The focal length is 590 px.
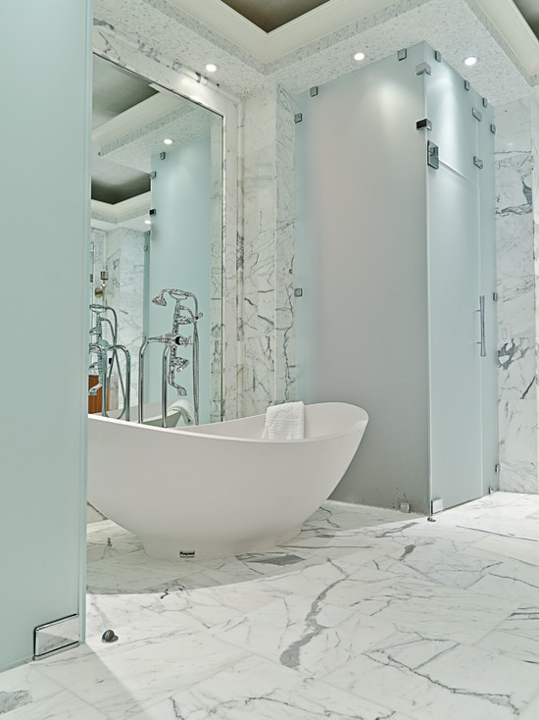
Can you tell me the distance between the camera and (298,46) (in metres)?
3.37

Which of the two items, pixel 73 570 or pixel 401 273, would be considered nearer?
pixel 73 570

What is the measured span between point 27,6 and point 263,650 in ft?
5.67

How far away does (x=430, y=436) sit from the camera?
10.1 ft

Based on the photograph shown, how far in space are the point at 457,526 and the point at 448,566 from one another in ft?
2.19

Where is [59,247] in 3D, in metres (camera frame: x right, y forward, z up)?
(-0.55, 1.55, 0.29)

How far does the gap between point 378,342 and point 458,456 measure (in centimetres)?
79

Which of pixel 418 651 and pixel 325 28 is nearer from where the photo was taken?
pixel 418 651

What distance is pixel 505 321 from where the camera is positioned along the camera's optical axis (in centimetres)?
388

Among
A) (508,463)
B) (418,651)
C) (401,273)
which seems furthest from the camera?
(508,463)

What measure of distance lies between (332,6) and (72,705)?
333 centimetres

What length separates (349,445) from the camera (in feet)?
8.53

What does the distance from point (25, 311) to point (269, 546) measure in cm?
145

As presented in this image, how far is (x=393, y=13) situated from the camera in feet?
9.78

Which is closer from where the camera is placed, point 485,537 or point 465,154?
point 485,537

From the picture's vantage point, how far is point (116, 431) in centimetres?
210

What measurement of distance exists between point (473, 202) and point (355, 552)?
229 centimetres

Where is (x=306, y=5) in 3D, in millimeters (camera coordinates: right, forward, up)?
(204, 3293, 1962)

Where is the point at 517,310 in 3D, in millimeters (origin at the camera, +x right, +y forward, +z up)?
(1597, 3820, 318)

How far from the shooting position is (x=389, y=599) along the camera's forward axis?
1903 millimetres

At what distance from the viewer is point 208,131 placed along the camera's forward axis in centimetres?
355

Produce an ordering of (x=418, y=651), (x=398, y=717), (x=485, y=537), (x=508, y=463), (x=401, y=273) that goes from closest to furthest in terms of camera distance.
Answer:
(x=398, y=717)
(x=418, y=651)
(x=485, y=537)
(x=401, y=273)
(x=508, y=463)

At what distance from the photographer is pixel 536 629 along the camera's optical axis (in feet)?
5.49
